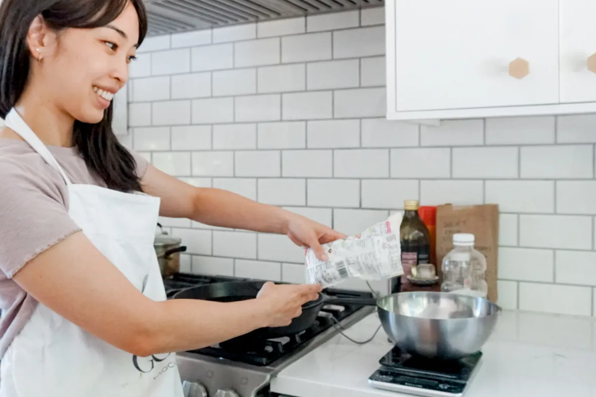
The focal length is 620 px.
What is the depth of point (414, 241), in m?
1.63
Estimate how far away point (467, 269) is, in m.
1.58
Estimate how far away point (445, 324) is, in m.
1.18
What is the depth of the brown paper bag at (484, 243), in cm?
165.2
